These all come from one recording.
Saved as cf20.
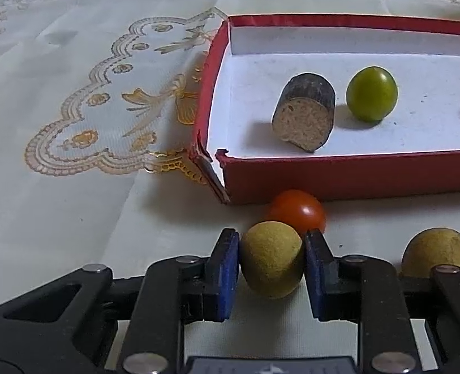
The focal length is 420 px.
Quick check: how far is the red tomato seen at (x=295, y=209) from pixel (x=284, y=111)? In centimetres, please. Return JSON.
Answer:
{"value_cm": 7.2}
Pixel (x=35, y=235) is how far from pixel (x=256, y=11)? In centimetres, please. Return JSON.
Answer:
{"value_cm": 35.3}
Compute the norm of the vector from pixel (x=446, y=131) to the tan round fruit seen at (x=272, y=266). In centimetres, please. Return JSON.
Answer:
{"value_cm": 17.8}
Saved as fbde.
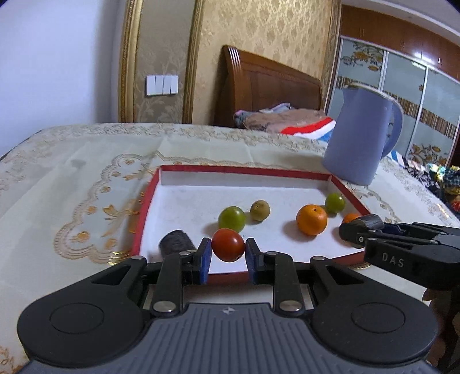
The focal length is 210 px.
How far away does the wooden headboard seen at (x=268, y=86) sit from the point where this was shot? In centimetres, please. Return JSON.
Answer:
{"value_cm": 141.3}
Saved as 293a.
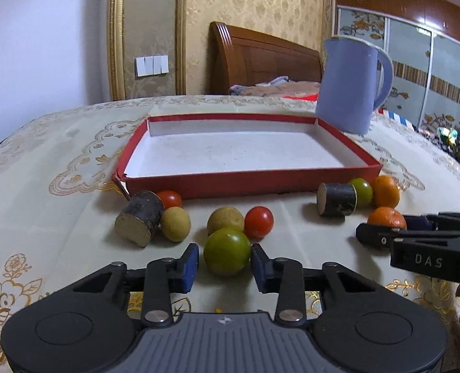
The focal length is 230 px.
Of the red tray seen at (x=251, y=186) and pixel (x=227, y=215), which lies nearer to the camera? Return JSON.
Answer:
{"value": "pixel (x=227, y=215)"}
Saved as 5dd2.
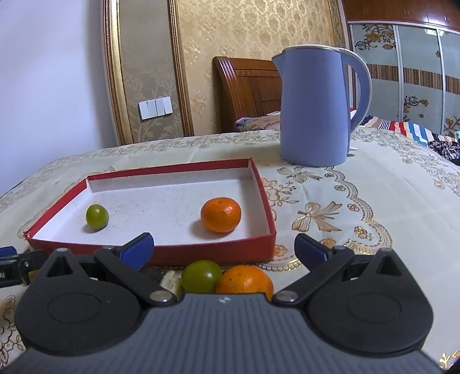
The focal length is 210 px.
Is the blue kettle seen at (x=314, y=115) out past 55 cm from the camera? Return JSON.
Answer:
{"value": false}
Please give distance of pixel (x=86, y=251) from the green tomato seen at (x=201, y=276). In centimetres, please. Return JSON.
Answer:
{"value_cm": 13.0}
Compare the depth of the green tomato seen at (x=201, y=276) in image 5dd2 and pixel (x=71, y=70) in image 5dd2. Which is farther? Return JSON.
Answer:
{"value": "pixel (x=71, y=70) in image 5dd2"}
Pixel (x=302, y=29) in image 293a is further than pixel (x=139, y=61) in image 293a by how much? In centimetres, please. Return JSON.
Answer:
{"value_cm": 105.1}
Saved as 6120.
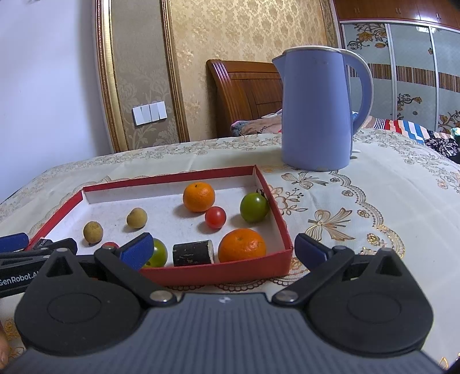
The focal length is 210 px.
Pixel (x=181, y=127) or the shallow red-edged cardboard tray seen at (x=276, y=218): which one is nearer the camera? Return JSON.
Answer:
{"value": "shallow red-edged cardboard tray seen at (x=276, y=218)"}
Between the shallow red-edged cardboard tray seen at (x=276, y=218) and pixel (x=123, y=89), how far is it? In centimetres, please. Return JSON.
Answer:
{"value_cm": 95.2}
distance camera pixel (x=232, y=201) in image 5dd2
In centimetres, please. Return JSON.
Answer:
{"value_cm": 23.4}
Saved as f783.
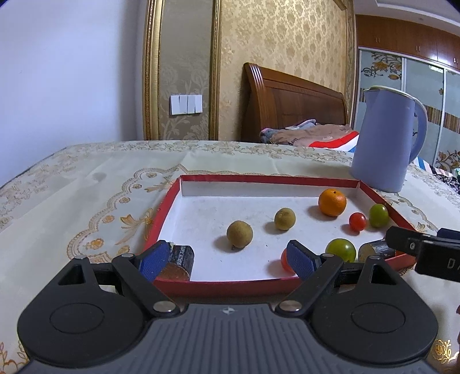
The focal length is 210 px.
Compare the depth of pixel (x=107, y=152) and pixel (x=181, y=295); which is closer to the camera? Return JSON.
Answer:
{"value": "pixel (x=181, y=295)"}
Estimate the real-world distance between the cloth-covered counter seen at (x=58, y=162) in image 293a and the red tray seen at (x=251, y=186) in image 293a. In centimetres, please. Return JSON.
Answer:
{"value_cm": 30.3}
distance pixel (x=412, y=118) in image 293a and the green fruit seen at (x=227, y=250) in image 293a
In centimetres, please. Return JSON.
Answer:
{"value_cm": 382.0}
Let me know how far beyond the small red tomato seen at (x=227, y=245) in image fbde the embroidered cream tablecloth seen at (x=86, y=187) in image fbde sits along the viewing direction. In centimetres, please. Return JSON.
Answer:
{"value_cm": 15.5}
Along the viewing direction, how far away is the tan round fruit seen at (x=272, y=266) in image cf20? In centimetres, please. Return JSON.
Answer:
{"value_cm": 13.6}
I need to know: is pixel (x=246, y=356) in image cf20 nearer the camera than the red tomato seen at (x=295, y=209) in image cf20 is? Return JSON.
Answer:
{"value": true}
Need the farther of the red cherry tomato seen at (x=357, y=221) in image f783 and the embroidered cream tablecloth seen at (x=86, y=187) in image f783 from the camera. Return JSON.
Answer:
{"value": "embroidered cream tablecloth"}
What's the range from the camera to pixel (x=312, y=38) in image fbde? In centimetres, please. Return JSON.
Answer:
{"value_cm": 183.1}
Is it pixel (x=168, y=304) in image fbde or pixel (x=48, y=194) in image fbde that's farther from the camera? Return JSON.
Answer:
{"value": "pixel (x=48, y=194) in image fbde"}
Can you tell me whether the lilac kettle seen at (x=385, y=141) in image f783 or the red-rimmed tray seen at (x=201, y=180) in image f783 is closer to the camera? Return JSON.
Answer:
{"value": "red-rimmed tray"}
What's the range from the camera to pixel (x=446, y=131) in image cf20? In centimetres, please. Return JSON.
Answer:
{"value_cm": 24.7}
